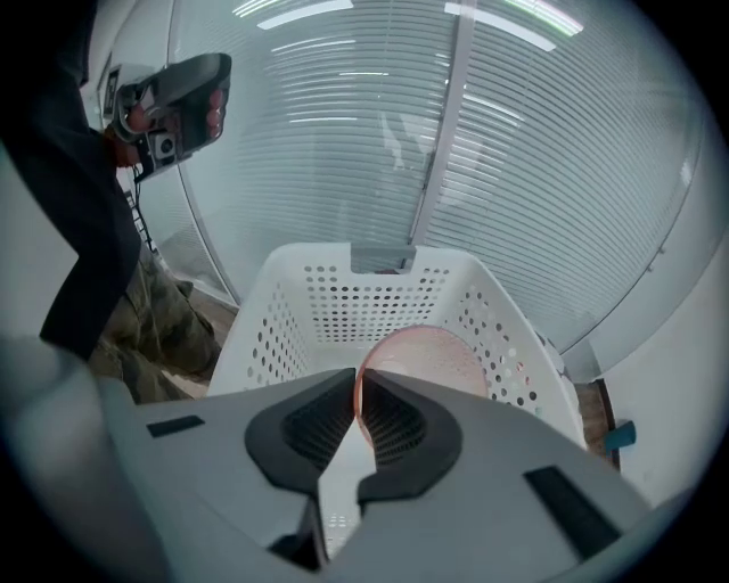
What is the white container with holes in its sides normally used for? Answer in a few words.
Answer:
Holding or carrying things, such as laundry
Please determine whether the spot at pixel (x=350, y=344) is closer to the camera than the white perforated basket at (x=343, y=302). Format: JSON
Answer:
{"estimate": false}
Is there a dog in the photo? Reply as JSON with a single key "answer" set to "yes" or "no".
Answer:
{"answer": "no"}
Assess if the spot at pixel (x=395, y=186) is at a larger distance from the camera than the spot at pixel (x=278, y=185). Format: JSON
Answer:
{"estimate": false}
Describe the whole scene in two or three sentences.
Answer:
A gripper with dark tips holds a pale pink round object over a white perforated basket. Behind the basket are glass panels with closed blinds and reflections of ceiling lights. On the left, a person in dark clothing and camouflage-patterned trousers holds a handheld device.
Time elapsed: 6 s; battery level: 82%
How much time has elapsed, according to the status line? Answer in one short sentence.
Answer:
The elapsed time is 6 s.
